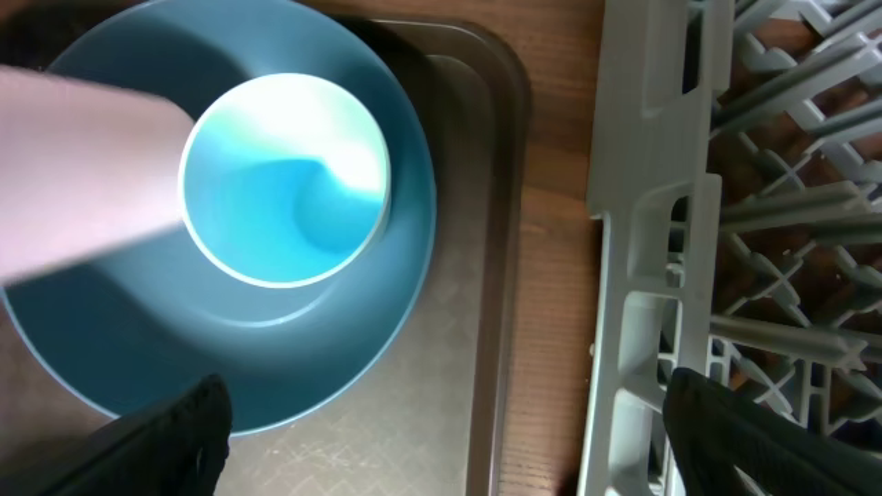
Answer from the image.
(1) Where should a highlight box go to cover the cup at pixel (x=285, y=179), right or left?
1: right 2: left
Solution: 2
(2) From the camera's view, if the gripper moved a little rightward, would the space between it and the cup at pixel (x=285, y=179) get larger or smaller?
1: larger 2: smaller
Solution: 1
